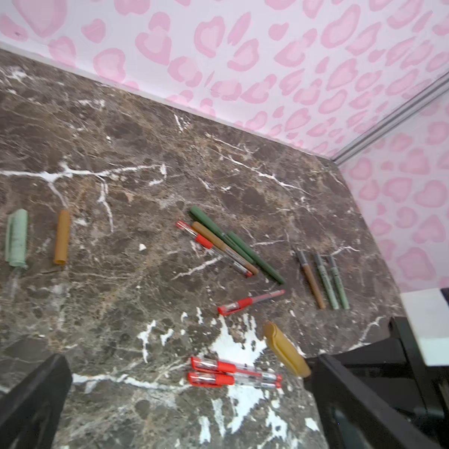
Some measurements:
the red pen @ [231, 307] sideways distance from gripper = 6.1 centimetres to the right
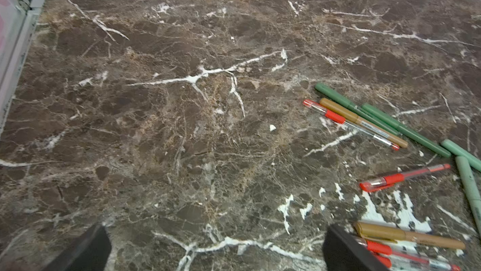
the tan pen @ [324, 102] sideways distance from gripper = 17.3 centimetres to the right
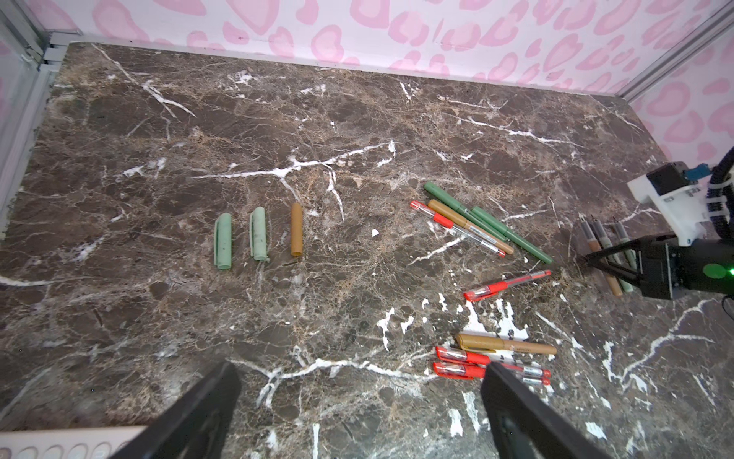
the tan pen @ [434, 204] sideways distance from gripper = 10.7 centimetres to the right
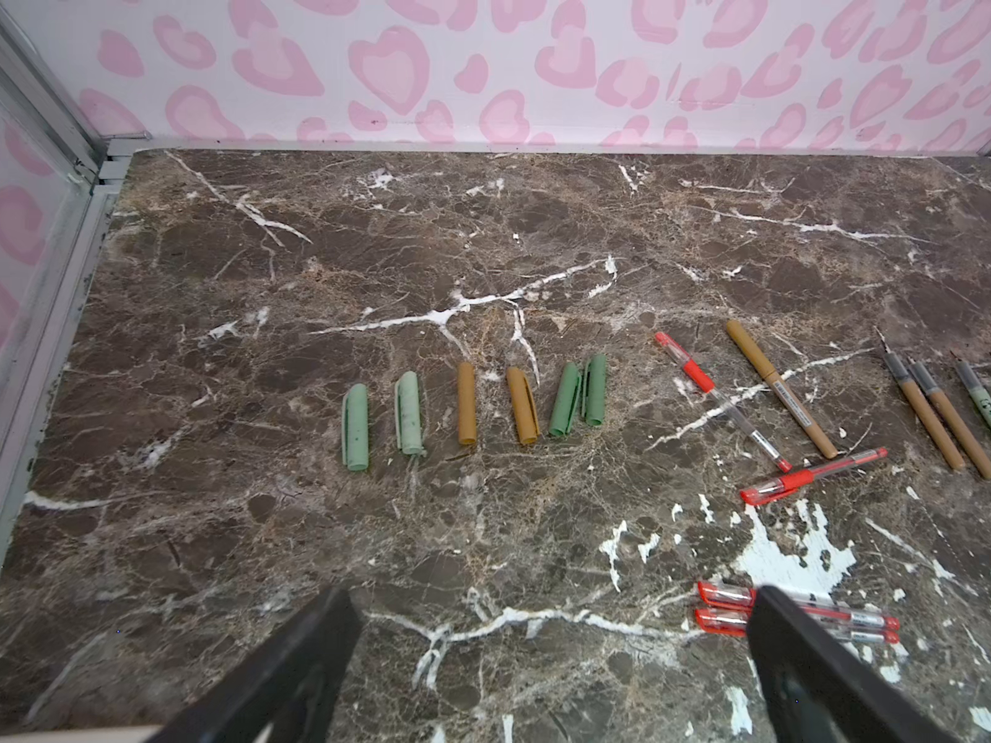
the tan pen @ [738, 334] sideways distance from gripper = 17.7 centimetres to the right
